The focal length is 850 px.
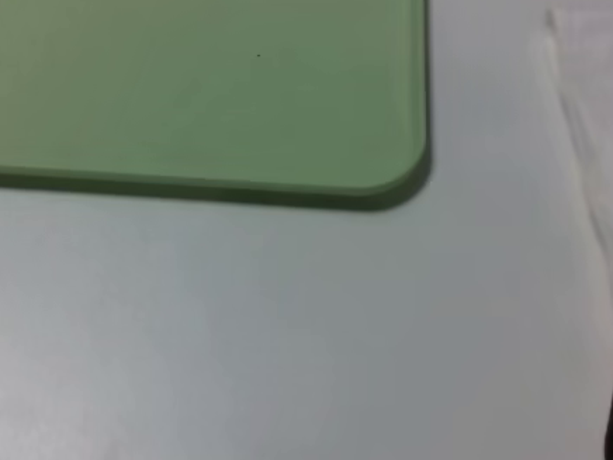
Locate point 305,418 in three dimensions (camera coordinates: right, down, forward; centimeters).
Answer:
(0.0, 7.0, 31.8)

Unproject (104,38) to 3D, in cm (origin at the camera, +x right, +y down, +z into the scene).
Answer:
(-9.5, -9.1, 39.8)

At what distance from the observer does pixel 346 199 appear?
36.4 cm

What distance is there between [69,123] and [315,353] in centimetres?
15.2

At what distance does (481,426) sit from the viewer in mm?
319

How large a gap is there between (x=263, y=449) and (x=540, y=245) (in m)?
0.141

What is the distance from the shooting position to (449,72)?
40.0cm

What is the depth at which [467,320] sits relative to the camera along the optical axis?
340 mm

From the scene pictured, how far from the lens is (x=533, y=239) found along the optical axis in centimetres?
35.8

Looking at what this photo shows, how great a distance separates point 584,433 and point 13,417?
68 mm

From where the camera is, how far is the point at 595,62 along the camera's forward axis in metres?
0.402

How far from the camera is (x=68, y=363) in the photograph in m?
0.326

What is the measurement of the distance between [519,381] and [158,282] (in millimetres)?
145

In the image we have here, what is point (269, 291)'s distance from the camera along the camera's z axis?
1.126 feet

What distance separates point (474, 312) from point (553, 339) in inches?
1.20

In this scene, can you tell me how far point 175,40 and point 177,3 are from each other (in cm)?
2.2

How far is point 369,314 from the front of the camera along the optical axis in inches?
13.36

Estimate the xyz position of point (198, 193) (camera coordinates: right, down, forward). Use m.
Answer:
(-0.046, -0.016, 0.362)
